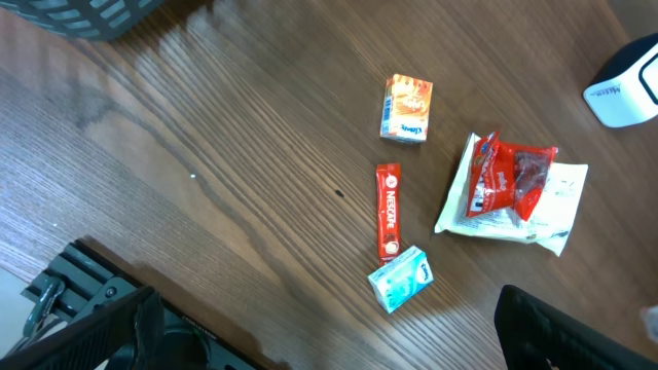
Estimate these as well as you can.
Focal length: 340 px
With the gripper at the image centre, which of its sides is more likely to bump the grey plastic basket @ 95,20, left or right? left
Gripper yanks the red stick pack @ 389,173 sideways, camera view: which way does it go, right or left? left
